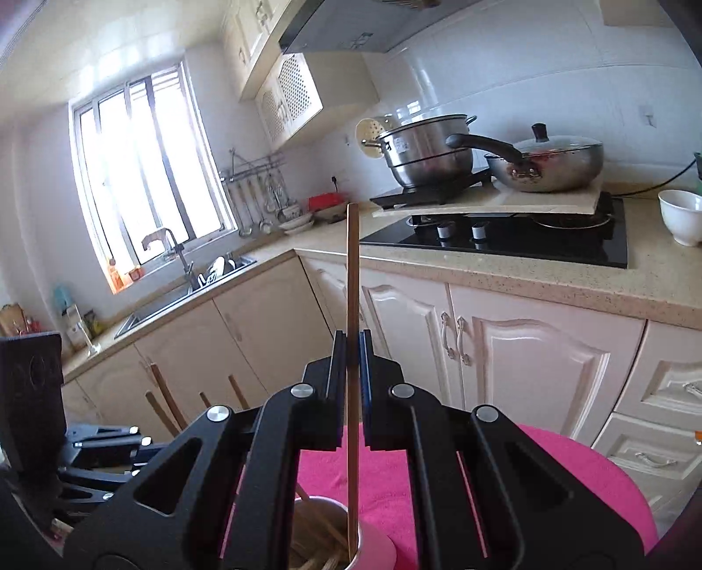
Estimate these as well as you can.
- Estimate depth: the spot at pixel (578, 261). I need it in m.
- about 0.331 metres
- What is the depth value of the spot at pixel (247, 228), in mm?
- about 1587 millimetres
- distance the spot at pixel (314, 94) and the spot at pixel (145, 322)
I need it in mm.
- about 1208 millimetres
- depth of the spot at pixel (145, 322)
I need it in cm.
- about 87.2 centimetres
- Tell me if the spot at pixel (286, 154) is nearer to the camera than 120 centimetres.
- no
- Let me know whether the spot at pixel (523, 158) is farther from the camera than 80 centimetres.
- no
